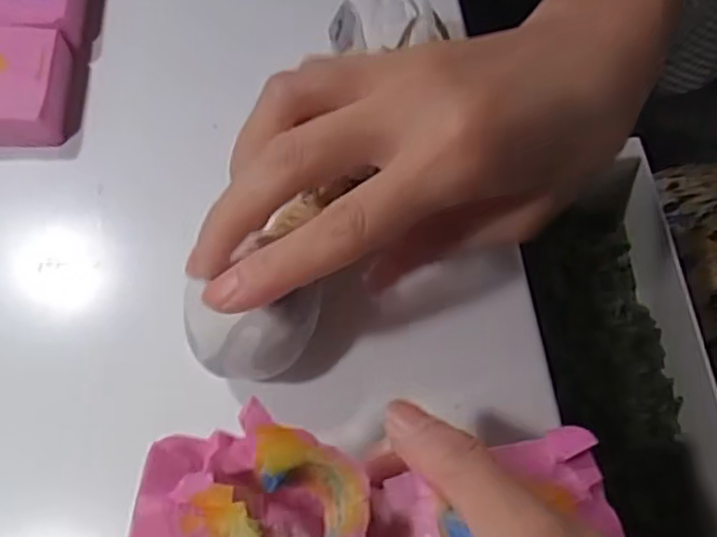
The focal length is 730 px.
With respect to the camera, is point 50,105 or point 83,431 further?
point 83,431

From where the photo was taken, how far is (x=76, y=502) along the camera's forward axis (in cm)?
71.6

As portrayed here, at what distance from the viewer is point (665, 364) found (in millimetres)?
349

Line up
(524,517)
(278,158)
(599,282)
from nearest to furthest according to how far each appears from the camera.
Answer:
1. (524,517)
2. (278,158)
3. (599,282)

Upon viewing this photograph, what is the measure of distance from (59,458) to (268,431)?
592 millimetres

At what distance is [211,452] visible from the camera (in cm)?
19.9

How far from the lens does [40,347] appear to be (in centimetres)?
68.4

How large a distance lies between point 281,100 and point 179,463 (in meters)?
0.10

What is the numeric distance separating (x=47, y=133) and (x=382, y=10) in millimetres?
139

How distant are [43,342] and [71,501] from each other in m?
0.16

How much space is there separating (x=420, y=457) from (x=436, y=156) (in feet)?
0.27

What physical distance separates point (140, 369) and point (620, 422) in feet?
1.77

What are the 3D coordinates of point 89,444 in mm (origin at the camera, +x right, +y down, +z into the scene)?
(-268, 176, 723)

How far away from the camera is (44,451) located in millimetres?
696

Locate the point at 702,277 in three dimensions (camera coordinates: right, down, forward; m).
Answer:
(0.188, 0.005, 0.394)

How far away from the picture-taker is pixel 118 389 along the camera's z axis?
2.424 feet

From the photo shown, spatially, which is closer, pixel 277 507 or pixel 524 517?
pixel 524 517

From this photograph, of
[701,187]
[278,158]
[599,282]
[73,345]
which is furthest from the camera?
[73,345]

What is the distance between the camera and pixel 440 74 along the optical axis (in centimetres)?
20.5

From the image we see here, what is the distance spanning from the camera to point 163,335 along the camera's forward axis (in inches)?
29.94

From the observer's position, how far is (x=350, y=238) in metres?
0.20

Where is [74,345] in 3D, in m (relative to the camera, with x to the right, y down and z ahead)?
(-0.274, 0.075, 0.707)

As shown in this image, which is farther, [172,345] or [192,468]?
[172,345]
